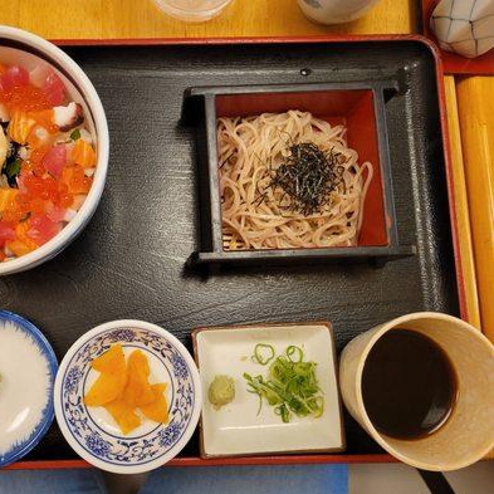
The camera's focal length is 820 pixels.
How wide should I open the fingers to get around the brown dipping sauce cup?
9.2 centimeters
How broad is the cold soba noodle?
9.6 centimeters
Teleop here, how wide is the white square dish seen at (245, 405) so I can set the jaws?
10.7 centimeters
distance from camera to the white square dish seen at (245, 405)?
53.2 centimeters
